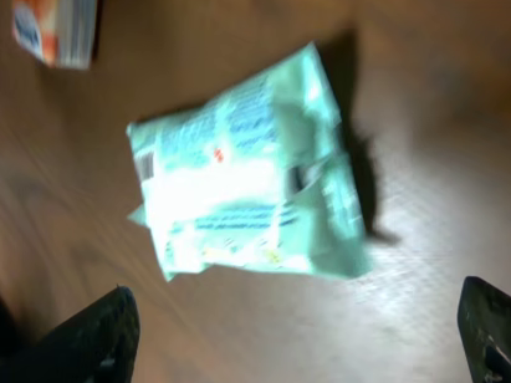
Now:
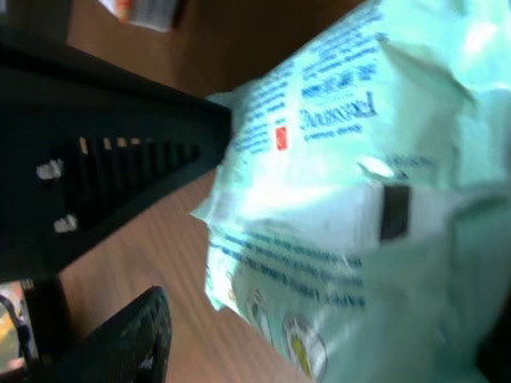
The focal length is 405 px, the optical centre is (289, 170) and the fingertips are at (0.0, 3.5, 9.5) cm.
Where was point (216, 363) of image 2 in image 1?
[169, 314]
